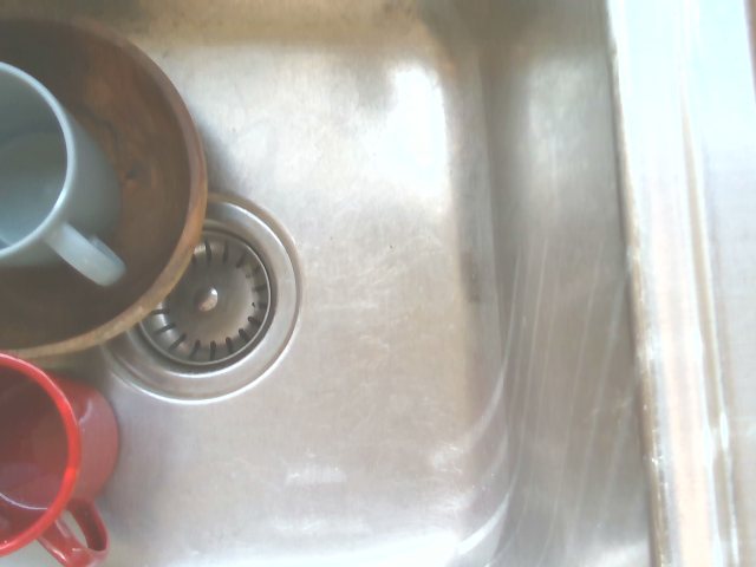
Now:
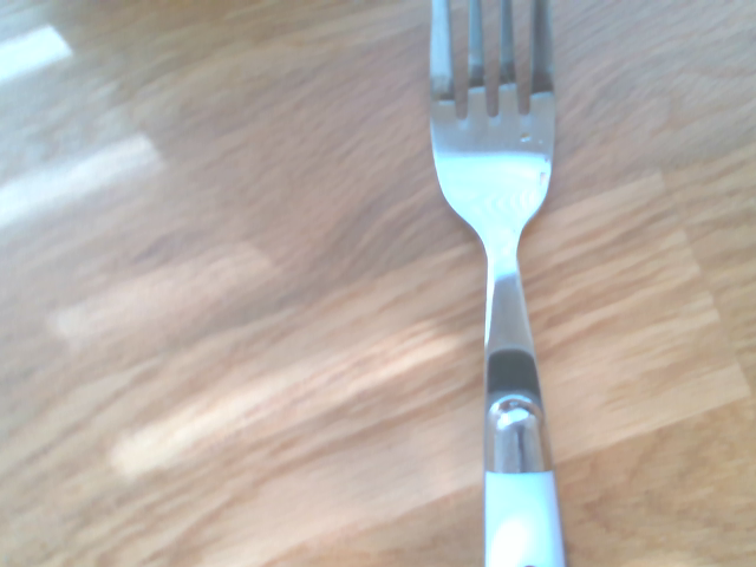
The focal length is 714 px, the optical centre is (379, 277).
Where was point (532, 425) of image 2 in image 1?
out of view
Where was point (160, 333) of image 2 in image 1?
out of view
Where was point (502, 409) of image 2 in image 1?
out of view
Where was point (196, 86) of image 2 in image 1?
out of view
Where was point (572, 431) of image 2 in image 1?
out of view
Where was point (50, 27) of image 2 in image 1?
out of view
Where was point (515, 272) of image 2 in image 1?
out of view
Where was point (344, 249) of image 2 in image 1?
out of view
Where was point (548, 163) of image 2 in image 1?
out of view
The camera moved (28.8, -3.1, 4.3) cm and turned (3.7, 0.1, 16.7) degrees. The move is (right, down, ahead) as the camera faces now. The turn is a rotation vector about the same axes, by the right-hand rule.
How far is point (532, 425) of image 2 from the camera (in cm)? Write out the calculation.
In image 1: out of view, so can't triangulate
Estimated depth ~ 13.7 cm
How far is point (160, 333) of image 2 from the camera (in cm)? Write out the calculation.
In image 1: out of view, so can't triangulate
Estimated depth ~ 15.4 cm
